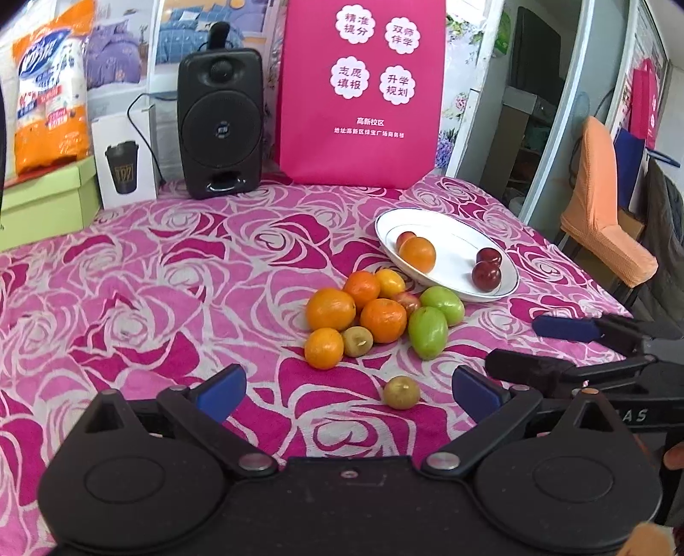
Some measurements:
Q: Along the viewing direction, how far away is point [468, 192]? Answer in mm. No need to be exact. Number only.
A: 646
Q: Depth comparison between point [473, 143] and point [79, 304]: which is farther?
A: point [473, 143]
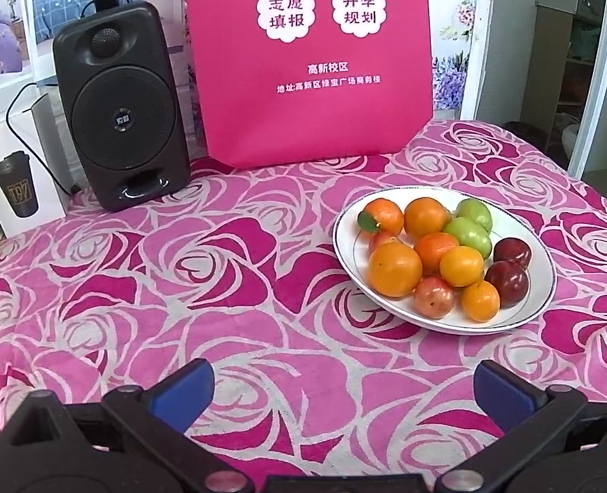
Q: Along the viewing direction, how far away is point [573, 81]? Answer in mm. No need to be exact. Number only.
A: 1670
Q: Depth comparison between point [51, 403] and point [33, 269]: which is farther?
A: point [33, 269]
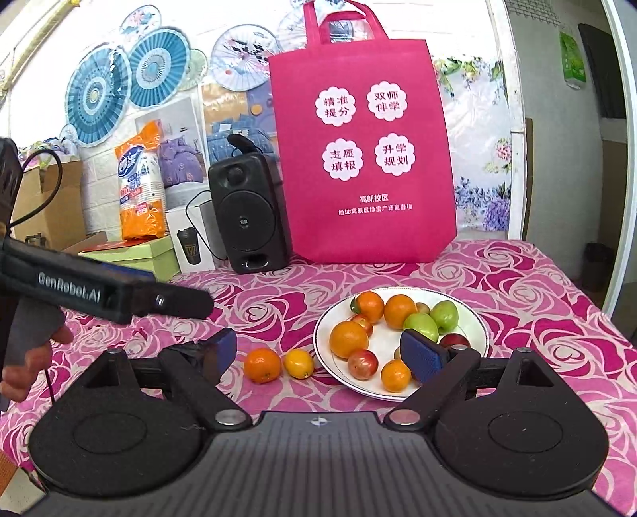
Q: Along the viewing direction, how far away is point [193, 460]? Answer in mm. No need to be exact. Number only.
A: 41
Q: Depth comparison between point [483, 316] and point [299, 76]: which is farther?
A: point [299, 76]
